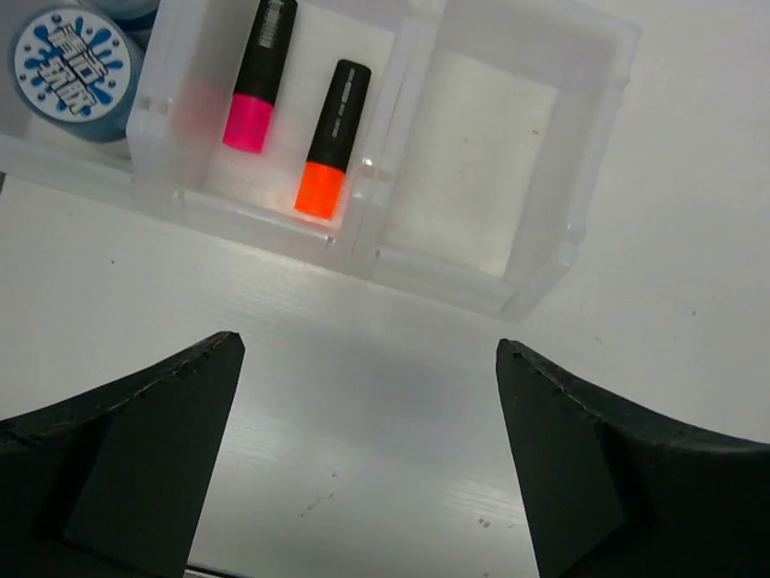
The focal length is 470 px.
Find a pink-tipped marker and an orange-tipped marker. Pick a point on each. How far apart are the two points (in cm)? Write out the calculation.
Pink-tipped marker: at (260, 75), depth: about 30.3 cm
Orange-tipped marker: at (330, 153), depth: about 30.8 cm
Gap in the image plane: about 6.6 cm
Depth gap = 30.8 - 30.3 = 0.5 cm
Distance = sqrt(gap in the image plane^2 + depth gap^2) = sqrt(6.6^2 + 0.5^2) = 6.6 cm
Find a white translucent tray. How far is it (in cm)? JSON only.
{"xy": [493, 105], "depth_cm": 33.2}
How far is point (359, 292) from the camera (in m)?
0.33
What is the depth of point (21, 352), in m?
0.32
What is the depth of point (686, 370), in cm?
35.4
